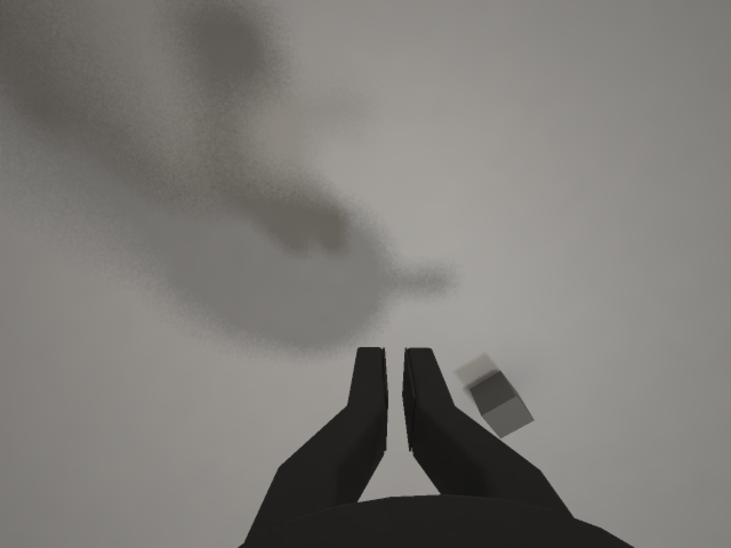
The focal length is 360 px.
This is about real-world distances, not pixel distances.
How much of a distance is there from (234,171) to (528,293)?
6.02 inches

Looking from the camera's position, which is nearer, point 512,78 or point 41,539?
point 512,78

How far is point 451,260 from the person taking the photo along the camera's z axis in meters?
0.17

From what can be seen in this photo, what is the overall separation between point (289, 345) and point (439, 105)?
13.6 centimetres

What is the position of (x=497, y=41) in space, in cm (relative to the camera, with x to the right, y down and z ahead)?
(5.2, -9.1, 14.0)

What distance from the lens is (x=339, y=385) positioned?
0.663ft

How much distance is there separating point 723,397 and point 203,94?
1.059ft

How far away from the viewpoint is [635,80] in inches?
5.78

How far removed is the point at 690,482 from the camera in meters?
0.24

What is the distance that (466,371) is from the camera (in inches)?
7.92

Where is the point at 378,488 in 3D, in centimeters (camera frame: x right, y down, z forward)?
(0.9, 14.1, 23.5)

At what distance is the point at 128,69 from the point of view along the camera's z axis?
0.14m

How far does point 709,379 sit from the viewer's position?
0.684 feet

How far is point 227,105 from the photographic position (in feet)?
0.48

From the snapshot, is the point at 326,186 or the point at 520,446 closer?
the point at 326,186

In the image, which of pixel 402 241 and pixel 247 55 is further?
pixel 402 241

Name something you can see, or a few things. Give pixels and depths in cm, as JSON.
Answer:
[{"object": "cube", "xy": [500, 404], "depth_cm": 18.4}]

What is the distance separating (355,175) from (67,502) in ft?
0.92
